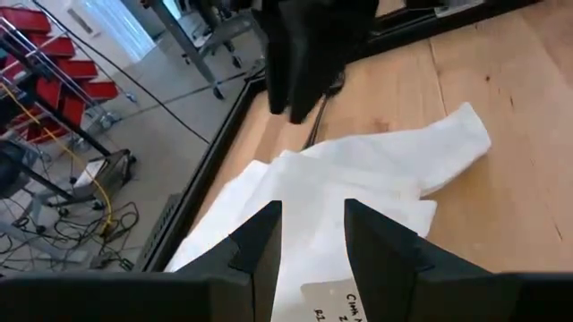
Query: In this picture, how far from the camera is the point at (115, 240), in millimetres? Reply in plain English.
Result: In camera coordinates, the point at (115, 240) has a depth of 1900 millimetres.
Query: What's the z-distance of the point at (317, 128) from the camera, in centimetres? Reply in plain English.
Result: The distance between the lens and the point at (317, 128) is 34.6 centimetres.
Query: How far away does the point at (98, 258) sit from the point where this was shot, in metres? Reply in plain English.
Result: The point at (98, 258) sits 1.842 metres from the camera.
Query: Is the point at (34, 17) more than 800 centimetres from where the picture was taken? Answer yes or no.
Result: No
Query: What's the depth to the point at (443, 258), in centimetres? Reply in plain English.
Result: Relative to the camera, the point at (443, 258) sits at a depth of 6.2 centimetres.
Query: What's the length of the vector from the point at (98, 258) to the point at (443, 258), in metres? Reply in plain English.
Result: A string stretched from the point at (98, 258) to the point at (443, 258) would measure 2.256 metres.
